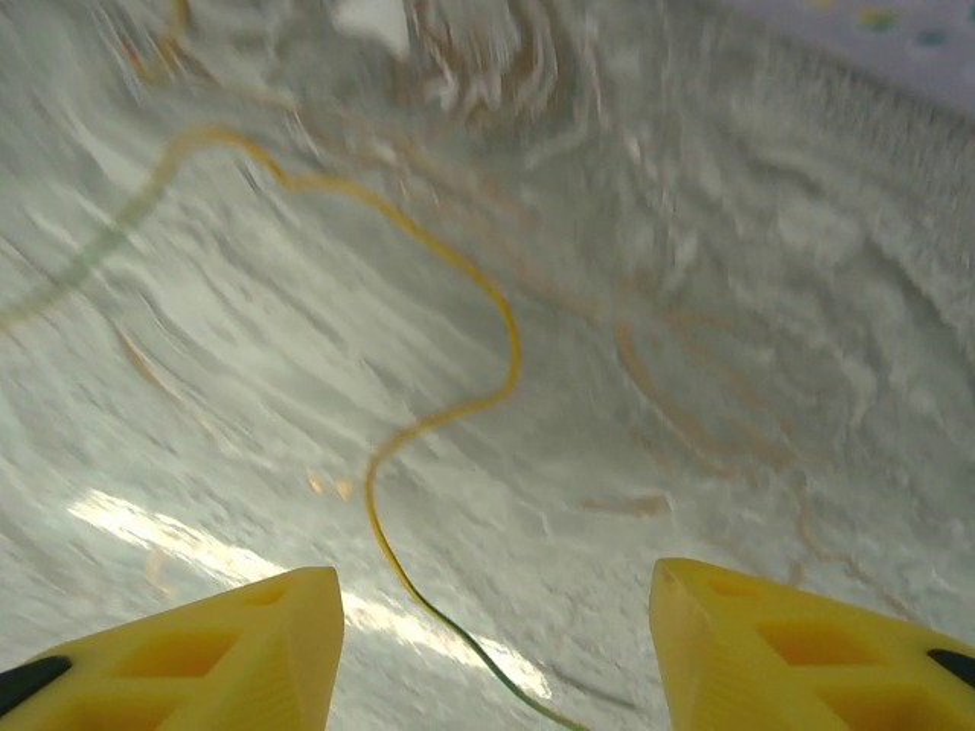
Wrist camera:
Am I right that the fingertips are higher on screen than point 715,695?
yes
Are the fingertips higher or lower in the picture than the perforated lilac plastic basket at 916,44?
lower
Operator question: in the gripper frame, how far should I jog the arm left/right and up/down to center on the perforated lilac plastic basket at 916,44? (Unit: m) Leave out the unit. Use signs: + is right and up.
(0.116, 0.083)
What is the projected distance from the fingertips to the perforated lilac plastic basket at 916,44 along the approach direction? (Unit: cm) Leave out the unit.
11.4
